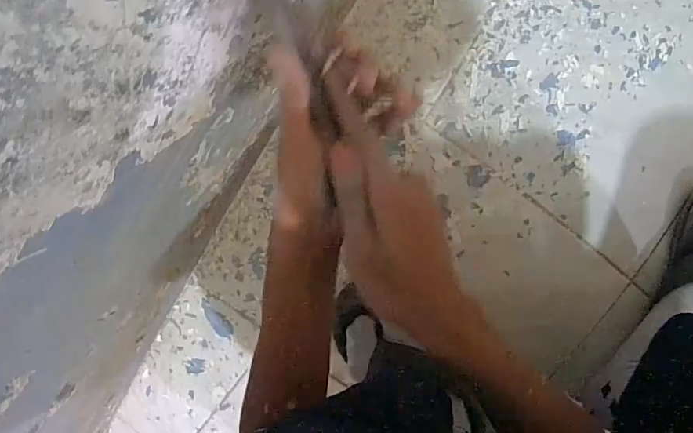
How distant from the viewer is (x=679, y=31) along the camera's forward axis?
0.408m

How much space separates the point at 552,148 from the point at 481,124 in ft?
0.265

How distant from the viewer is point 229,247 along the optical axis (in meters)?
0.547

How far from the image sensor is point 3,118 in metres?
0.134

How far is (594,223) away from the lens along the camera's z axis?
47.7cm

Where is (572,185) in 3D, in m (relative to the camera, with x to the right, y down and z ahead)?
(0.242, -0.029, 0.474)

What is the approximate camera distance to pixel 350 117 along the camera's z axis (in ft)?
0.933

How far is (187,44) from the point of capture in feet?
0.751

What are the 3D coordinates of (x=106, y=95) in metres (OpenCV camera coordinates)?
(-0.105, -0.053, 0.189)

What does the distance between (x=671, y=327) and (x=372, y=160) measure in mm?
371

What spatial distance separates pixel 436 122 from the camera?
1.570ft

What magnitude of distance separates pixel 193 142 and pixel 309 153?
98mm

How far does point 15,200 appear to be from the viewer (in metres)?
0.168

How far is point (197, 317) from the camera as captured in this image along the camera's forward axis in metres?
0.578

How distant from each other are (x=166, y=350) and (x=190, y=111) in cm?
42.3

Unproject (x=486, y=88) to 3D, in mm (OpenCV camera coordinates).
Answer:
(144, -126, 462)

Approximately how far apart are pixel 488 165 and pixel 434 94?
0.091 meters
